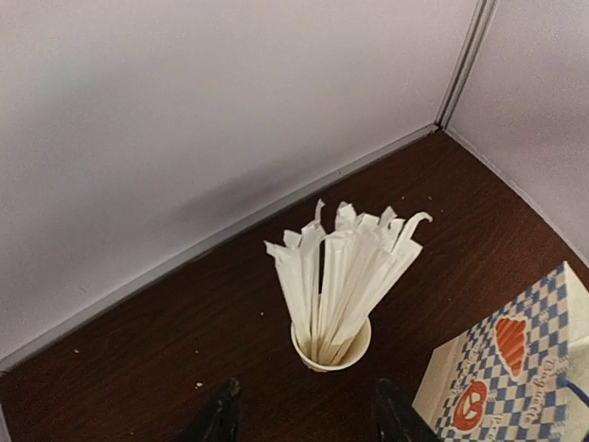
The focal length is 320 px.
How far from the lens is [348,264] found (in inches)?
10.60

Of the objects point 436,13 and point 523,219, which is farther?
point 523,219

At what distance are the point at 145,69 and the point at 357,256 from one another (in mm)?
281

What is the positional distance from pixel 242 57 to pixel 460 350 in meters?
0.435

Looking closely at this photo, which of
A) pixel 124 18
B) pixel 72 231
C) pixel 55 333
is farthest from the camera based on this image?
pixel 55 333

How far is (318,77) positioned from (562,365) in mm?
447

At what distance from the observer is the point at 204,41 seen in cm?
29.9

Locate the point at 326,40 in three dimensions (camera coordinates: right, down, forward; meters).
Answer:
(0.042, -0.250, 0.391)

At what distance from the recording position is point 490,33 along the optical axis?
20.81 inches

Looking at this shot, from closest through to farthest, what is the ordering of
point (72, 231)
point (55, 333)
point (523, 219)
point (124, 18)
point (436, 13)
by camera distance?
point (124, 18) → point (72, 231) → point (55, 333) → point (436, 13) → point (523, 219)

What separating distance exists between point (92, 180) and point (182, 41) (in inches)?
7.49

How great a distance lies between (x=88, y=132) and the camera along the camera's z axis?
28.6cm

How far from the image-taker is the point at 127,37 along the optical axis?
0.246 meters

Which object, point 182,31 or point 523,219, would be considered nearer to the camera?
point 182,31

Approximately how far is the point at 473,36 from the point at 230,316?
74.8 centimetres

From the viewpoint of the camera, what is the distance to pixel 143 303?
0.448 m

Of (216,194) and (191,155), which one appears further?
(216,194)

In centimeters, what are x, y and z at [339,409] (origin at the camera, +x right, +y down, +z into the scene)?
(5.9, 25.0, 37.0)

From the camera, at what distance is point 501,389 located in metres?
0.204

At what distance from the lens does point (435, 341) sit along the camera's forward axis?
42.6 cm

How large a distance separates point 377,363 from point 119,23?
511 millimetres

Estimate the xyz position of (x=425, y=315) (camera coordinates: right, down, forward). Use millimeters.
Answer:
(203, 146, 449)

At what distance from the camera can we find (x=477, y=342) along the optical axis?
0.952ft
